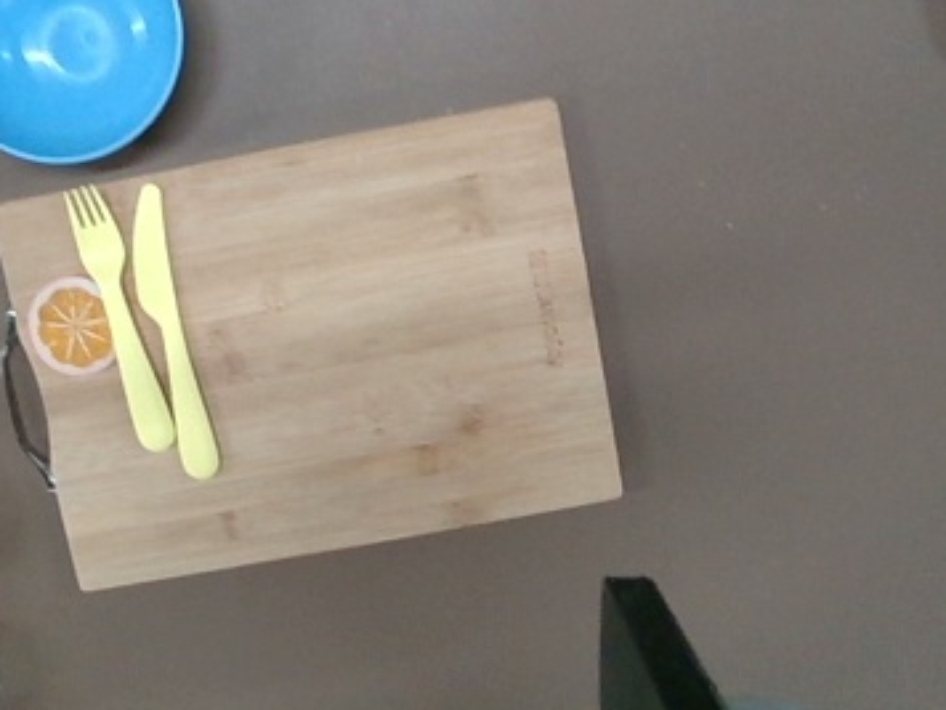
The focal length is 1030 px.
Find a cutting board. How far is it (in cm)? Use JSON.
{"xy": [389, 304], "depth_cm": 59.1}
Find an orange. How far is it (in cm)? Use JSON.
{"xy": [70, 331], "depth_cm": 59.4}
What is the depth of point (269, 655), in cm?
62.8
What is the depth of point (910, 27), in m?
0.584
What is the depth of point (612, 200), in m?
0.597
